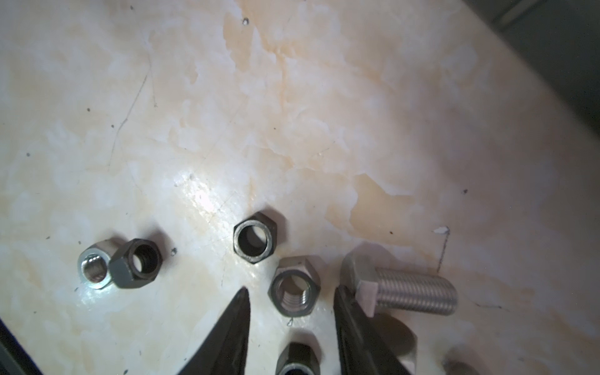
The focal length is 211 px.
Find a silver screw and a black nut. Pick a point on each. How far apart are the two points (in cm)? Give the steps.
Silver screw: pixel (408, 291), depth ≈ 9.5 cm
Black nut: pixel (297, 359), depth ≈ 10.6 cm
Gap across the image ≈ 6.3 cm
Depth gap = 10.6 - 9.5 = 1.1 cm
Straight-line distance = sqrt(gap across the image^2 + depth gap^2) = sqrt(6.3^2 + 1.1^2) = 6.4 cm
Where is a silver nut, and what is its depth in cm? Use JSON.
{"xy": [294, 288], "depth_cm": 11.1}
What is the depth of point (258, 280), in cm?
11.7
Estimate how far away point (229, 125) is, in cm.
11.5
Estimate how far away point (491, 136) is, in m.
0.103
